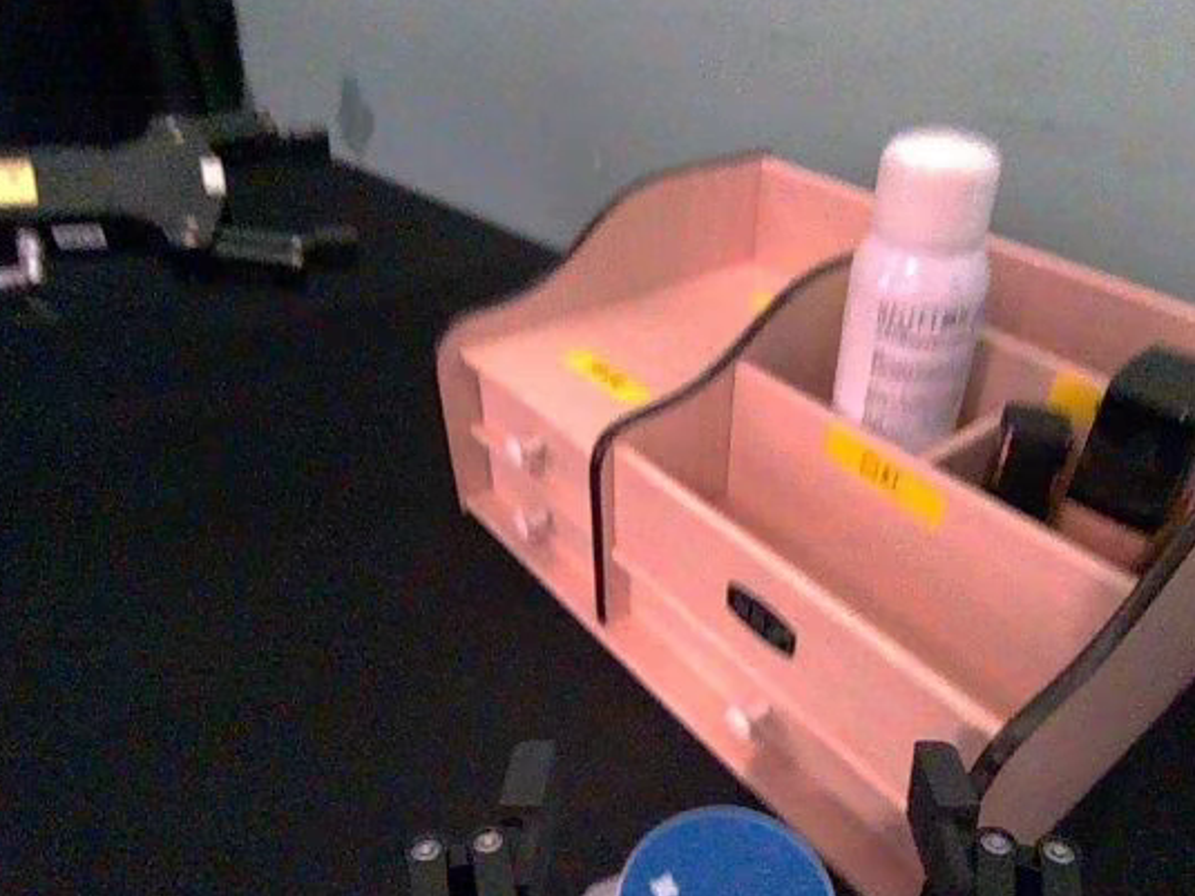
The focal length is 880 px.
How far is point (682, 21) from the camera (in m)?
0.520
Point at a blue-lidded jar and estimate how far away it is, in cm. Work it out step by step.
Position in the image: (713, 890)
Edges: (585, 892), (826, 876)
Apparent span = sqrt((826 - 585)^2 + (892 - 876)^2) = 242 px
Physical span: about 6.3 cm
Depth = focal length * physical span / apparent span = 880 * 6.3 / 242 = 22.9 cm
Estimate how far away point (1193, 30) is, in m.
0.350
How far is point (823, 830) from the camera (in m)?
0.285
